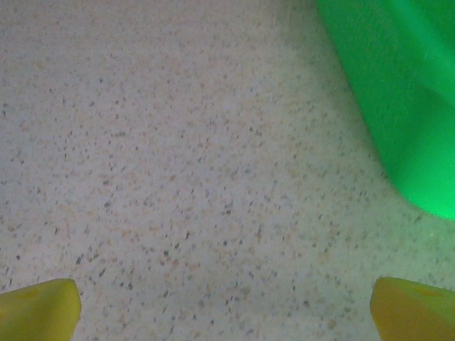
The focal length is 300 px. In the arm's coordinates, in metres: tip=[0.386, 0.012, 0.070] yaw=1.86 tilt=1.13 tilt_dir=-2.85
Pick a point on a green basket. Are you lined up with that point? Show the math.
Green basket: at (417, 64)
Going straight down, the gripper lands at: (223, 333)
Error right in the picture ≈ 0.075 m
Error up in the picture ≈ 0.076 m
Picture right, in the arm's axes = (cos(yaw), sin(yaw)) = (cos(1.86), sin(1.86)) = (-0.285, 0.958)
Picture up, in the arm's axes = (-sin(yaw), cos(yaw)) = (-0.958, -0.285)
Move = error right × picture right + error up × picture up = 0.075 × (-0.285, 0.958) + 0.076 × (-0.958, -0.285) = (-0.094, 0.050) m
New position = tip + move = (0.386, 0.012) + (-0.094, 0.050) = (0.292, 0.062) m
Length of the move = √((-0.094)² + 0.050²) = 0.106 m
Lined up (within 0.02 m)? 0.106 ≥ 0.02, so no
